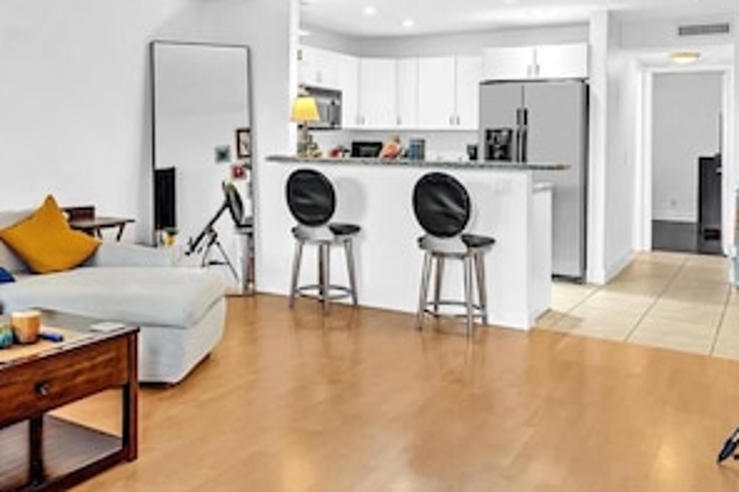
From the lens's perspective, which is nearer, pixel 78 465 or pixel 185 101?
pixel 78 465

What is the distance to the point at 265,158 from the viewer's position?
647 centimetres

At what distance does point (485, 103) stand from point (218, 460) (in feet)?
17.5

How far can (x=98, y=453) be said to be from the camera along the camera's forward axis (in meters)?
3.12

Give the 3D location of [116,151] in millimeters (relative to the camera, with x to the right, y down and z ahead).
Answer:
(-1985, -743, 5931)

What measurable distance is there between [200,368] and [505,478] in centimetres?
191

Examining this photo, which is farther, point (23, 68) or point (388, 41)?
point (388, 41)

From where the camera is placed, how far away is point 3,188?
502cm

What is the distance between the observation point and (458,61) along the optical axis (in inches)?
334

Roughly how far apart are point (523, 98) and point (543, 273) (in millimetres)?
2244

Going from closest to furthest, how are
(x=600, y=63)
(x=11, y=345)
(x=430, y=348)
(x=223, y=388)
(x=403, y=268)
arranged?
(x=11, y=345), (x=223, y=388), (x=430, y=348), (x=403, y=268), (x=600, y=63)

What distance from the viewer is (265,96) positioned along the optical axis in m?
6.48

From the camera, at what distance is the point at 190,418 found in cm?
366

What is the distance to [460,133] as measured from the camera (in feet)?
28.8

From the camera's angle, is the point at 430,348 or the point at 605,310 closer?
the point at 430,348

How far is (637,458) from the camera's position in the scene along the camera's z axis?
345 centimetres

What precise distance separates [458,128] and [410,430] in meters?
5.42

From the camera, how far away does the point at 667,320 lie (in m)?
6.01

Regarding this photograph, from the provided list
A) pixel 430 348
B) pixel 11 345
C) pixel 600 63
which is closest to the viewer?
pixel 11 345

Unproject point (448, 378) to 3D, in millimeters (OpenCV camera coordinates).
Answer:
(407, 705, 4444)

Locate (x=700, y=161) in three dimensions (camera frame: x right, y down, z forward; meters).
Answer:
(3.86, -1.04, 9.78)

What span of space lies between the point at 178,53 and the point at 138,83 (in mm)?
422

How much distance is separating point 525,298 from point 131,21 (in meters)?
3.63
